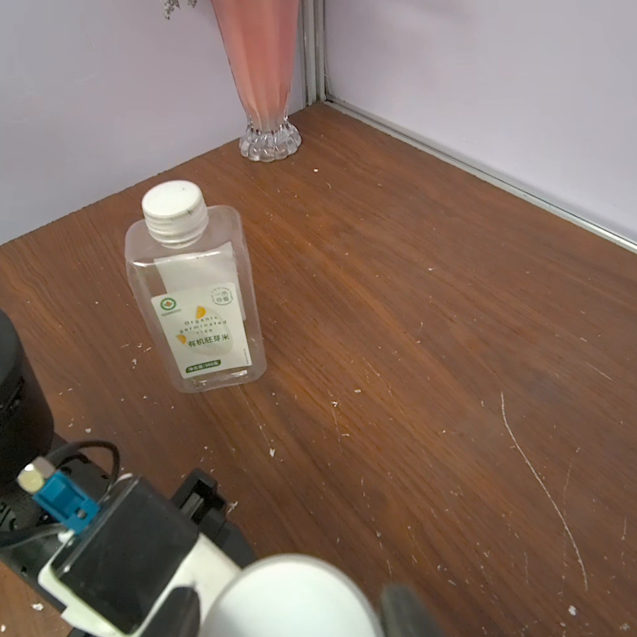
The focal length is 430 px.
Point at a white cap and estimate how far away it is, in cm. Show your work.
Location: (175, 210)
Endpoints: (165, 183), (186, 244)
Size in pixels = √((186 - 165)² + (244 - 183)²) = 65 px
True size ≈ 4.1 cm
Distance from the camera = focal length · true size / size in pixels = 430 · 4.1 / 65 = 27.1 cm
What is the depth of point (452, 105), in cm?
55.5
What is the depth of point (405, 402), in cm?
36.7
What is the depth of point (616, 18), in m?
0.40
